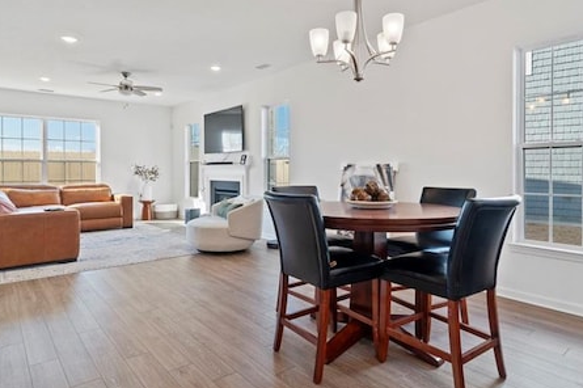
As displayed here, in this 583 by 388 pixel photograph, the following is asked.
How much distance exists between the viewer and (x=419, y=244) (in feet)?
9.40

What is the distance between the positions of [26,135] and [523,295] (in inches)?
326

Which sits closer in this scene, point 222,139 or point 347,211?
point 347,211

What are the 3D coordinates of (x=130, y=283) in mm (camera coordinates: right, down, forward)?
(-1565, 859, 3709)

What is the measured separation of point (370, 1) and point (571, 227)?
2.51 meters

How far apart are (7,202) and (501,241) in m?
4.99

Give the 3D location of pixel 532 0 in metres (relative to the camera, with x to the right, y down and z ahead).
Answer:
(1.98, -1.59, 3.07)

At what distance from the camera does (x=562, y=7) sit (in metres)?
2.92

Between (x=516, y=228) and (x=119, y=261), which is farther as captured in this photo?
(x=119, y=261)

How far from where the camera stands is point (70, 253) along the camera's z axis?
14.6 ft

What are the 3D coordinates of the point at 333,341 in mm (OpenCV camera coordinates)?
(249, 878, 2347)

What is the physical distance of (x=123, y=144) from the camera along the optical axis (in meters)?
8.26

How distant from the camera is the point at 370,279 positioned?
2.27 meters

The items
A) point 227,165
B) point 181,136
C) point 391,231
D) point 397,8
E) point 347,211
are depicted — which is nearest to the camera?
point 391,231

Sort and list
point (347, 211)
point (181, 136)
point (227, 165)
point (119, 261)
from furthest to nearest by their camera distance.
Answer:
point (181, 136) > point (227, 165) > point (119, 261) > point (347, 211)

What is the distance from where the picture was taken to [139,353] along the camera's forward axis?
2.34 meters

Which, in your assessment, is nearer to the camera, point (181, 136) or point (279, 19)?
point (279, 19)

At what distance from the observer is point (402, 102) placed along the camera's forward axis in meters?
4.05

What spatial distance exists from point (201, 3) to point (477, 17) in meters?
2.52

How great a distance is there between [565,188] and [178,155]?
24.6 ft

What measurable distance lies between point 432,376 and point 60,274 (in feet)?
12.1

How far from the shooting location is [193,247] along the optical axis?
17.3 ft

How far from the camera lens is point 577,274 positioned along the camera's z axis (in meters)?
2.98
